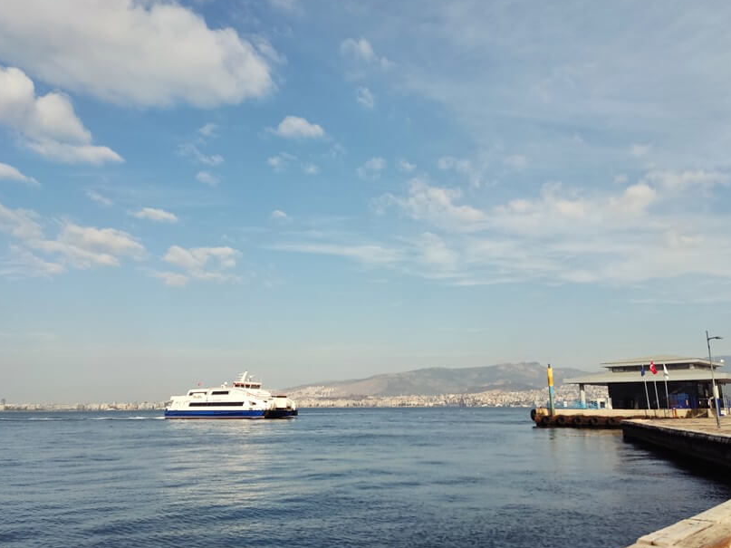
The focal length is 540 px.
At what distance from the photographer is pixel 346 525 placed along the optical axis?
73.9ft

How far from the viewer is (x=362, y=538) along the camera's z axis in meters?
20.5

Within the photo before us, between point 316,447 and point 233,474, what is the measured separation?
2361cm

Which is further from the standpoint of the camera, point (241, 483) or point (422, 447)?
point (422, 447)

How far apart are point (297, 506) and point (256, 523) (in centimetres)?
380

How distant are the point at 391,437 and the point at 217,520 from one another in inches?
2206

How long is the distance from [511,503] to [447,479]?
8812mm

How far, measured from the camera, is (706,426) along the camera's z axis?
51825mm

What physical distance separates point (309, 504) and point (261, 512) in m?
2.67

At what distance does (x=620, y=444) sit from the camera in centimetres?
5816

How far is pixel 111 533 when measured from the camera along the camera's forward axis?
2159cm

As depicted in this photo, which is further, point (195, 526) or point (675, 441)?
point (675, 441)

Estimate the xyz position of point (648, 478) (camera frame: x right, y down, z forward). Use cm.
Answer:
(1735, 1260, 3371)

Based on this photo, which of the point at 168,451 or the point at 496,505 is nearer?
the point at 496,505

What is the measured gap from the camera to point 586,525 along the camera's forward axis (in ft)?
70.9

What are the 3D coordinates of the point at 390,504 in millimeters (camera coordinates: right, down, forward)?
(1227, 11298, 26702)

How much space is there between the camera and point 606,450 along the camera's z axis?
5121 centimetres

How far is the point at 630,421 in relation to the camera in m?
65.2

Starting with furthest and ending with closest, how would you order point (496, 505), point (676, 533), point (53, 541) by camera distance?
point (496, 505)
point (53, 541)
point (676, 533)

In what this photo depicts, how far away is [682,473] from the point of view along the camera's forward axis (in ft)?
116

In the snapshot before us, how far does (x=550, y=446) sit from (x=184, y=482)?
38.5 m

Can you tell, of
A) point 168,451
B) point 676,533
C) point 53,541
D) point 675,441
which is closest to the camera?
point 676,533

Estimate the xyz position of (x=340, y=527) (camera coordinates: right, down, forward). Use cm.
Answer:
(-104, 1034, 2226)
